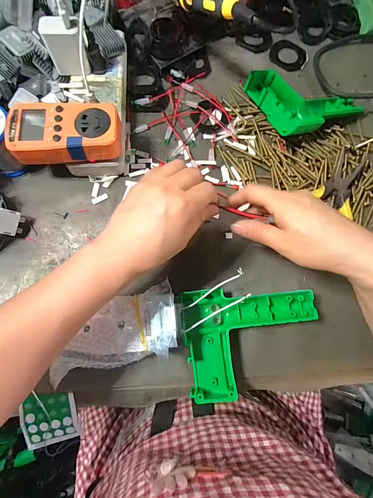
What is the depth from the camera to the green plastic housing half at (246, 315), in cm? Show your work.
Edges: (178, 319), (318, 319)
Real span parallel to the image plane ≈ 16.2 cm
Span in pixels = 318 − 178 = 140 px
Focal length ≈ 260 px
Depth = focal length × real span / span in pixels = 260 × 16.2 / 140 = 30.1 cm
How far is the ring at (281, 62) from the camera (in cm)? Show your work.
Edges: (271, 46), (304, 65)
Real span parallel to the image plane ≈ 6.3 cm
Span in pixels = √((304 − 271)² + (65 − 46)²) = 38 px
Depth = focal length × real span / span in pixels = 260 × 6.3 / 38 = 43.1 cm
